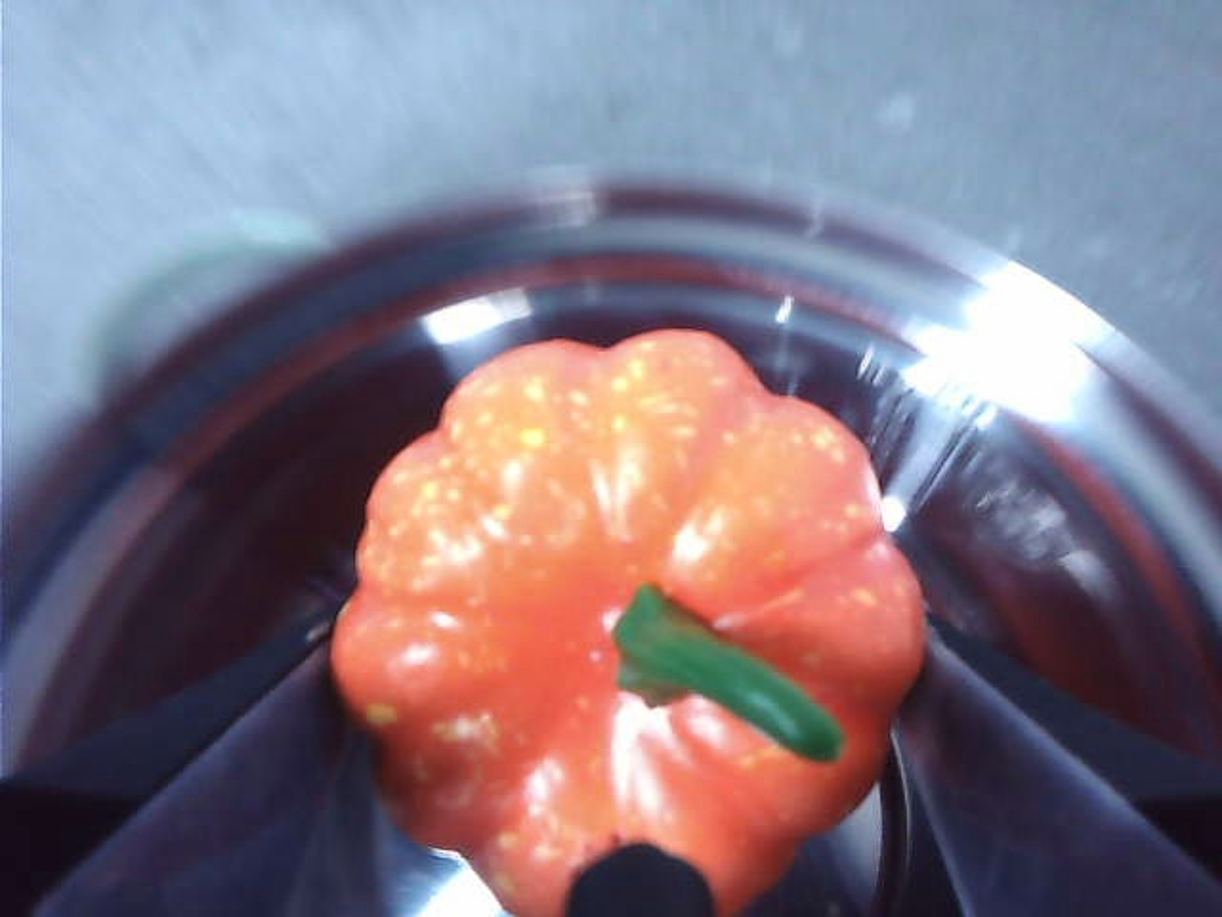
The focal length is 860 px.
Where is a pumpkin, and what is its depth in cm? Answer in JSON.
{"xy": [631, 602], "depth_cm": 9.6}
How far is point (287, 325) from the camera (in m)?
0.19
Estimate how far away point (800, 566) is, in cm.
10.2
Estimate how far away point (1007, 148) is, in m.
0.36
